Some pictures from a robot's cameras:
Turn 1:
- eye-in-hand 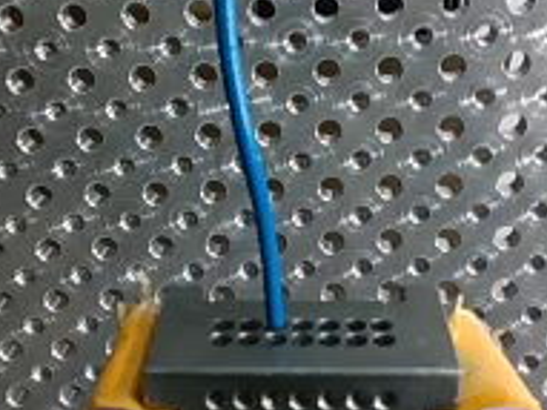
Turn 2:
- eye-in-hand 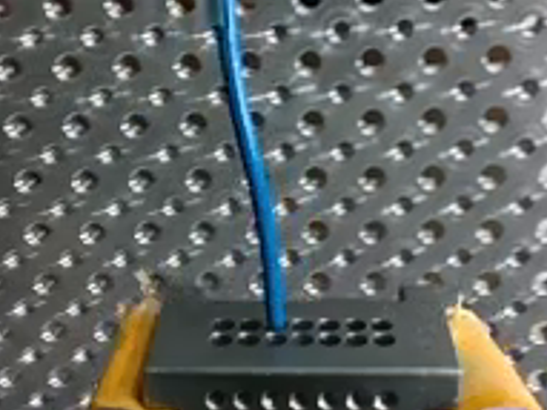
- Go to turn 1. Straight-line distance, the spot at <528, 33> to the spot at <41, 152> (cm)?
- 16.4 cm.
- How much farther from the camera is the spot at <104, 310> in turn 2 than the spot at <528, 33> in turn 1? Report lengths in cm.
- 5.1 cm.
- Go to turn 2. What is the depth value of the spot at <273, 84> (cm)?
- 28.4 cm.
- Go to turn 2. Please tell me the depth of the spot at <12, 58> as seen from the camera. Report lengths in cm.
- 28.9 cm.
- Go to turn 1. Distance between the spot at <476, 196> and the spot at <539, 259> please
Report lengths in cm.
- 3.4 cm.
